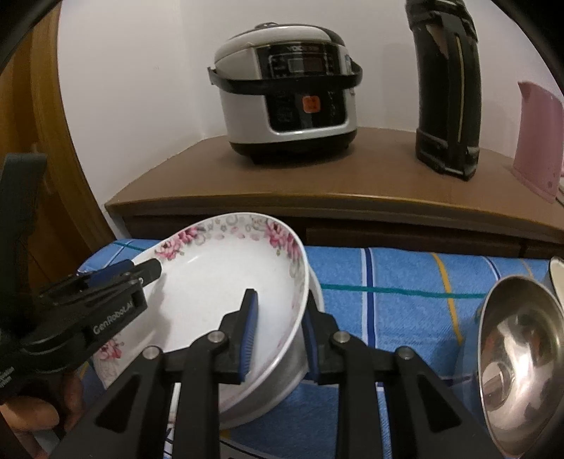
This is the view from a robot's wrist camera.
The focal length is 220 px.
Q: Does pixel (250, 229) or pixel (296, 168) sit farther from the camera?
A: Pixel (296, 168)
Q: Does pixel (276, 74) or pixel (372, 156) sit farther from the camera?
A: Pixel (372, 156)
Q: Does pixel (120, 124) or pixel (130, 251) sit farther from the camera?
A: Pixel (120, 124)
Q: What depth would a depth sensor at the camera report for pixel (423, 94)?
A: 0.200 meters
